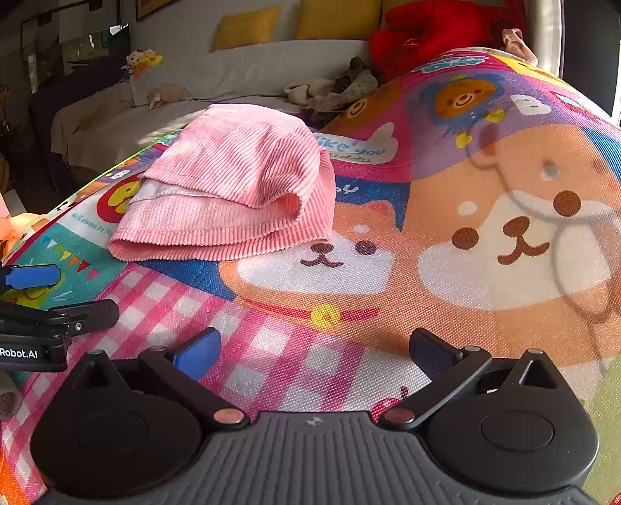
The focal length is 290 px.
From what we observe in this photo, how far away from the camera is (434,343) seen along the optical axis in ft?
0.362

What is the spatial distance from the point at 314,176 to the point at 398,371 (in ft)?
0.490

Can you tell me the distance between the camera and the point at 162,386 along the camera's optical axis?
7.0 centimetres

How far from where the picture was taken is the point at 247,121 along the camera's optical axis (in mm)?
267

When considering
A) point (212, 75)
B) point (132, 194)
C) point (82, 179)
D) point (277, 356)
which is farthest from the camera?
point (82, 179)

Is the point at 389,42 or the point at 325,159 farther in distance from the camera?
the point at 389,42

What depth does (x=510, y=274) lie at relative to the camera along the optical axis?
15.8cm

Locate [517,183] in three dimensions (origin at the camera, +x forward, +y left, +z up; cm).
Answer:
(18.3, -16.2, 6.4)

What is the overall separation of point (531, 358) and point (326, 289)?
134 mm

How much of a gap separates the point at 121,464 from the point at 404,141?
1.299 feet

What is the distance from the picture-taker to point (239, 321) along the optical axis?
168 mm

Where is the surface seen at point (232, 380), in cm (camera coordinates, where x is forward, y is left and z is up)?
(13.9, 4.3, -6.1)

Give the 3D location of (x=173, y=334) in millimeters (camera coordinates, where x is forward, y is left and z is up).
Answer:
(159, 86, -43)

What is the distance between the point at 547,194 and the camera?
0.157 metres

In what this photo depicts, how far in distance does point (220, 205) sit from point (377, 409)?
18.3 centimetres

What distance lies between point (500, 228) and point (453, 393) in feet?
0.547

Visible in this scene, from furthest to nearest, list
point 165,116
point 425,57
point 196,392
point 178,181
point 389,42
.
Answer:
point 165,116 > point 389,42 > point 425,57 > point 178,181 > point 196,392

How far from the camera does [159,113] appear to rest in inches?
44.43

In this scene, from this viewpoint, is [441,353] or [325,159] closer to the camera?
[441,353]

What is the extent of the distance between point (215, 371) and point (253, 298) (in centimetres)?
5.5

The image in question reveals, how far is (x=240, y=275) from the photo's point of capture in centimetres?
19.7

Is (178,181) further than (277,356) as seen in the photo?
Yes

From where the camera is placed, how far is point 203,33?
1308 mm
